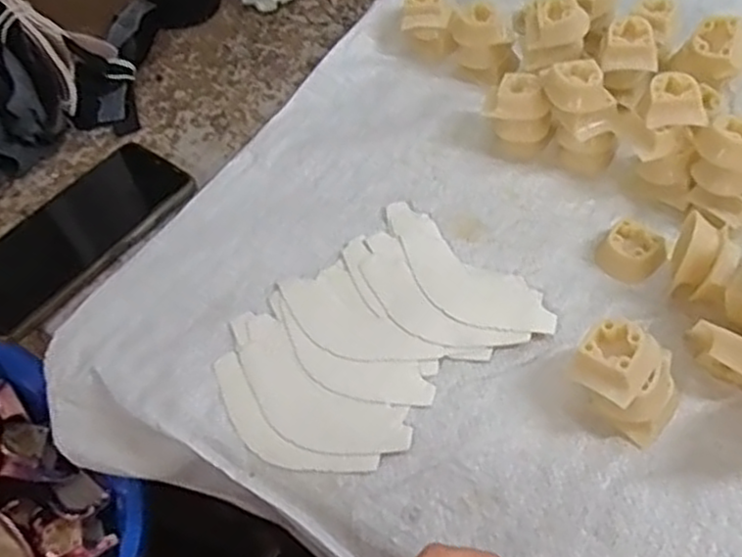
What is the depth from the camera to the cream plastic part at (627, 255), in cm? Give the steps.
Edges: (600, 238), (659, 267)
True span parallel to the image plane: about 4.2 cm
Apparent span = sqrt((659 - 600)^2 + (267 - 238)^2) = 66 px
Focal length: about 720 px
Depth = focal length * true span / apparent span = 720 * 4.2 / 66 = 45.8 cm
